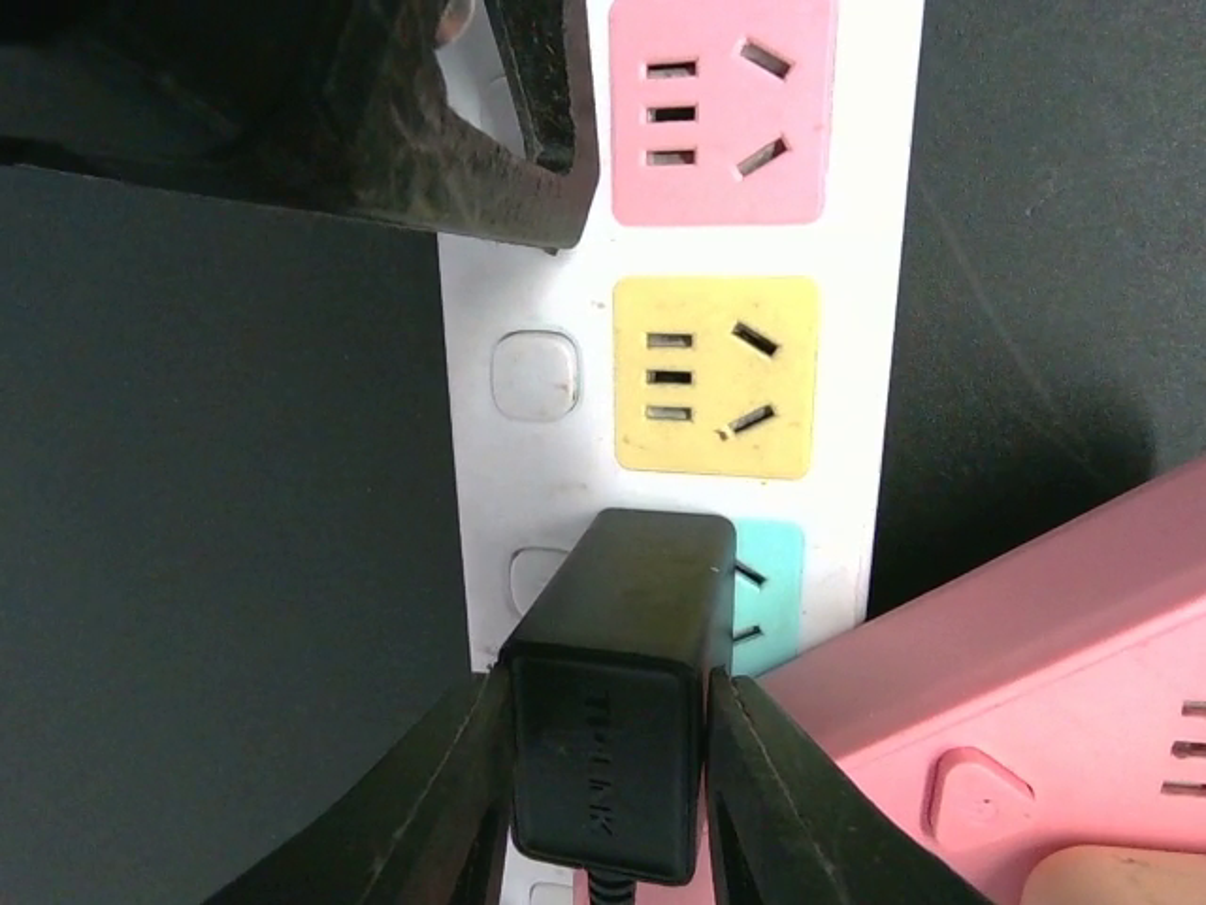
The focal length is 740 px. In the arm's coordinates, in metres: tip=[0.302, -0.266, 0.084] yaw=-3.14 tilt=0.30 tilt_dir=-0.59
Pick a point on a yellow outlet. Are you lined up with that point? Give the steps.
Yellow outlet: pixel (713, 353)
Where the gripper would land: (609, 713)
Gap right in the picture ≈ 0.007 m
Gap up in the picture ≈ 0.041 m
Picture right, in the arm's axes = (cos(yaw), sin(yaw)) = (cos(-3.14), sin(-3.14)) = (-1.000, -0.002)
Picture up, in the arm's axes = (-sin(yaw), cos(yaw)) = (0.002, -1.000)
Move = gap right × picture right + gap up × picture up = 0.007 × (-1.000, -0.002) + 0.041 × (0.002, -1.000) = (-0.007, -0.041) m
New position = tip + move = (0.302, -0.266) + (-0.007, -0.041) = (0.295, -0.307) m
Length of the move = √((-0.007)² + (-0.041)²) = 0.042 m
Lined up (within 0.02 m)? 0.042 ≥ 0.02, so no
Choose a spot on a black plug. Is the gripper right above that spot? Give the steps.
Black plug: pixel (613, 655)
Where the gripper would land: (609, 713)
Gap right in the picture ≈ 0.002 m
Gap up in the picture ≈ 0.010 m
Picture right, in the arm's axes = (cos(yaw), sin(yaw)) = (cos(-3.14), sin(-3.14)) = (-1.000, -0.002)
Picture up, in the arm's axes = (-sin(yaw), cos(yaw)) = (0.002, -1.000)
Move = gap right × picture right + gap up × picture up = 0.002 × (-1.000, -0.002) + 0.010 × (0.002, -1.000) = (-0.002, -0.010) m
New position = tip + move = (0.302, -0.266) + (-0.002, -0.010) = (0.300, -0.276) m
Length of the move = √((-0.002)² + (-0.010)²) = 0.010 m
Lined up (within 0.02 m)? 0.010 < 0.02, so yes
